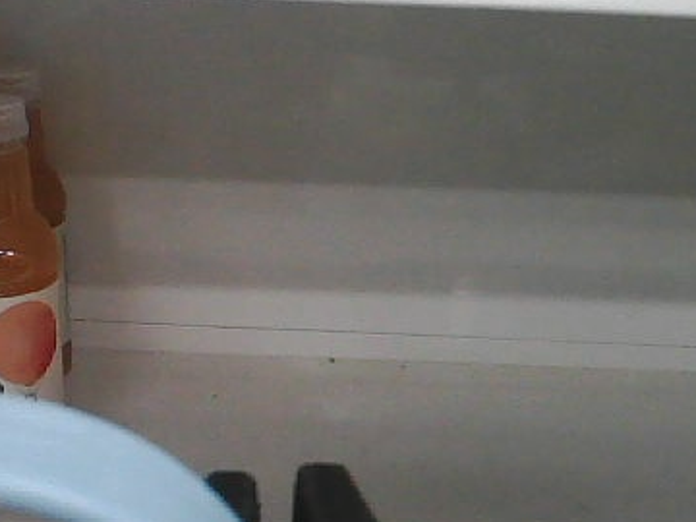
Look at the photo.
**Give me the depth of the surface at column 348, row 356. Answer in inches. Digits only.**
26.4

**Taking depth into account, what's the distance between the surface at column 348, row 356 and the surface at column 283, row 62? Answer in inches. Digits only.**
8.2

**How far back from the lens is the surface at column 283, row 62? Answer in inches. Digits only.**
23.4

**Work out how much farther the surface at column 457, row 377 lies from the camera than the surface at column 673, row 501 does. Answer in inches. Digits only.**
4.5

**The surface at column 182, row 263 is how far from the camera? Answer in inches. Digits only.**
25.1

